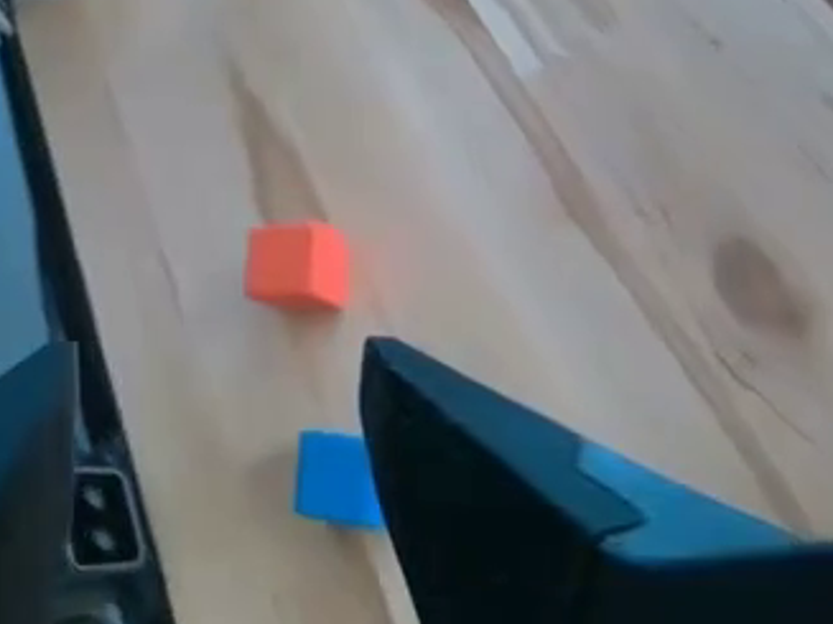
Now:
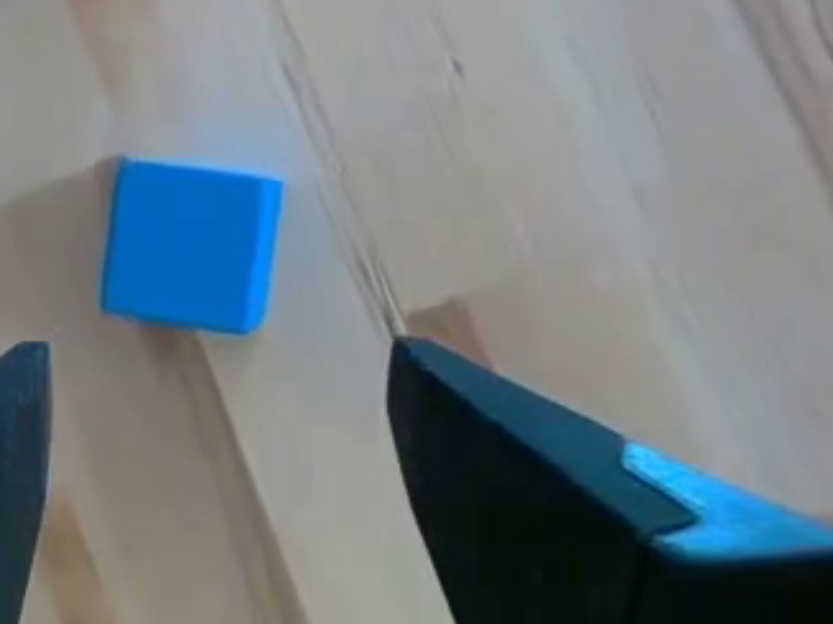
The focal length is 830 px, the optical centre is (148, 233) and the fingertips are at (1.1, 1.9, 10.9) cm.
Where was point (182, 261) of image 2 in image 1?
[334, 481]
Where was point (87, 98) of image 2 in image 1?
[300, 399]
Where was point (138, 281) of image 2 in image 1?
[316, 497]
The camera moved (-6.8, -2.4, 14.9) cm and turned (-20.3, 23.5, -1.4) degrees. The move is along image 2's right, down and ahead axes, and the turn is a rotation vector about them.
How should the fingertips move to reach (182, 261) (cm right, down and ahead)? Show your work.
In image 1: (334, 481)
Lens distortion: small
With the camera's turn undone = (334, 481) rotated by (20.3, -23.5, 1.4) degrees = (-18, 176)
Shift in x = -18 - 182 = -200 px
Pixels from centre = -18 - 148 = -166 px
Depth = (focal length * move right - pixels from centre * move ahead) / shift = (830 * (-6.8) - (-166) * 14.9) / (-200) = (-5644 - (-2473.4)) / (-200) = -3170.6 / (-200) = 15.9 cm
Right of the camera = (x - centre x) * depth / focal length = (182 - 148) * 15.9 / 830 = 0.7 cm
Down from the camera = (y - centre y) * depth / focal length = (261 - 233) * 15.9 / 830 = 0.5 cm
Offset = (right, down, depth) - fingertips = (0.7, 0.5, 15.9) - (1.1, 1.9, 10.9) = (-0.4, -1.4, 5.0) cm
Would the fingertips close on that exact spot? no
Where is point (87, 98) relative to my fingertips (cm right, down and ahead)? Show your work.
In image 1: (300, 399)
Lens distortion: small
With the camera's turn undone = (300, 399) rotated by (20.3, -23.5, 1.4) degrees = (-50, 97)
Shift in x = -50 - 87 = -137 px
Pixels from centre = -50 - 148 = -198 px
Depth = (focal length * move right - pixels from centre * move ahead) / shift = (830 * (-6.8) - (-198) * 14.9) / (-137) = (-5644 - (-2950.2)) / (-137) = -2693.8 / (-137) = 19.7 cm
Right of the camera = (x - centre x) * depth / focal length = (87 - 148) * 19.7 / 830 = -1.4 cm
Down from the camera = (y - centre y) * depth / focal length = (98 - 233) * 19.7 / 830 = -3.2 cm
Offset = (right, down, depth) - fingertips = (-1.4, -3.2, 19.7) - (1.1, 1.9, 10.9) = (-2.5, -5.1, 8.8) cm
Would the fingertips close on that exact spot? no
